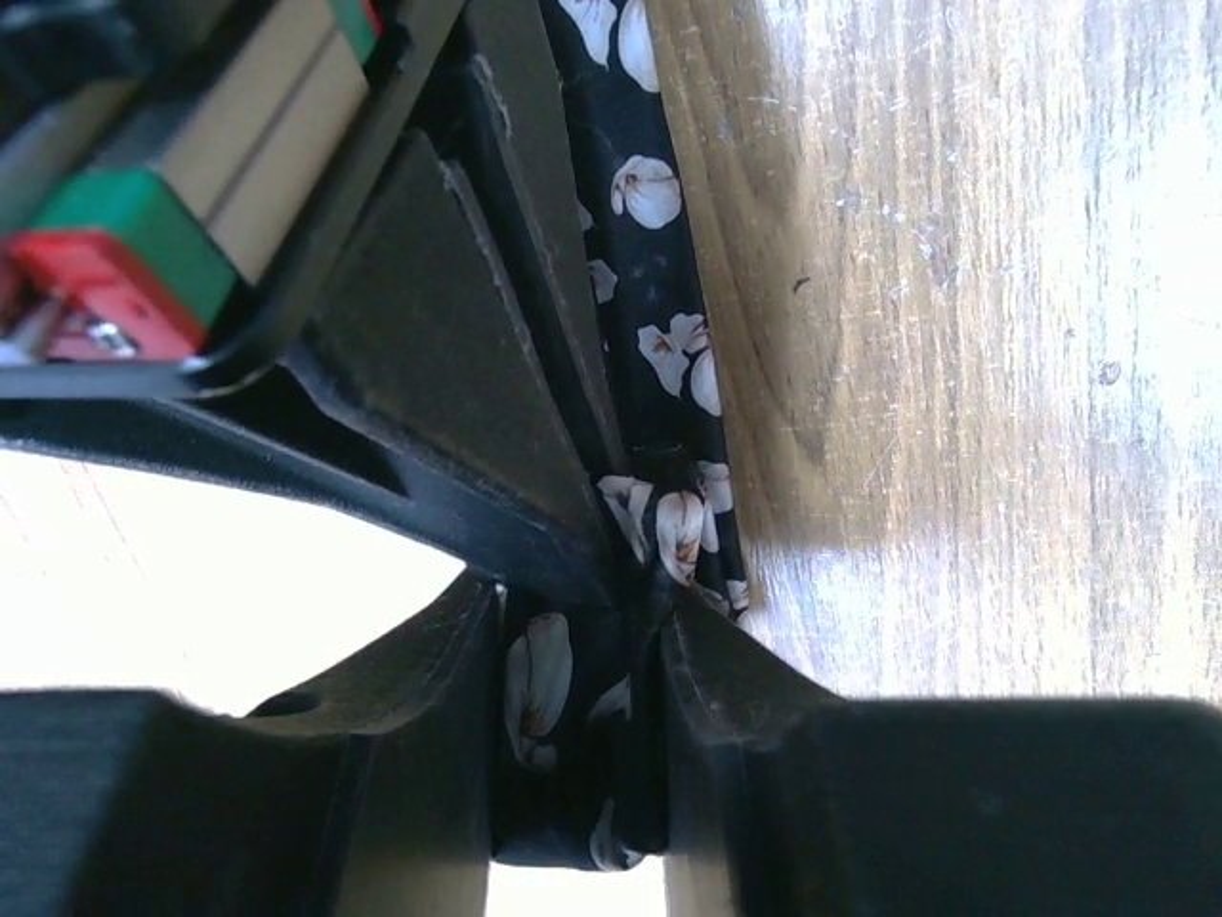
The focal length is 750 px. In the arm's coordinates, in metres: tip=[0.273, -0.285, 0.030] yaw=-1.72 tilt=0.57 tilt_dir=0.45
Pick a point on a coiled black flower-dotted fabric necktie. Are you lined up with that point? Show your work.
Coiled black flower-dotted fabric necktie: at (579, 803)
Where the gripper would land: (610, 528)
Error right in the image ≈ 0.017 m (as if seen from straight overhead; perspective puts the point's pixel left of the landing spot)
Error up in the image ≈ -0.013 m
Image right, in the arm's axes = (cos(yaw), sin(yaw)) = (cos(-1.72), sin(-1.72)) = (-0.149, -0.989)
Image up, in the arm's axes = (-sin(yaw), cos(yaw)) = (0.989, -0.149)
Move = error right × image right + error up × image up = 0.017 × (-0.149, -0.989) + (-0.013) × (0.989, -0.149) = (-0.015, -0.015) m
Goal = tip + move = (0.273, -0.285) + (-0.015, -0.015) = (0.258, -0.300) m
Distance to move = √((-0.015)² + (-0.015)²) = 0.021 m
Lined up (within 0.02 m)? 0.021 ≥ 0.02, so no
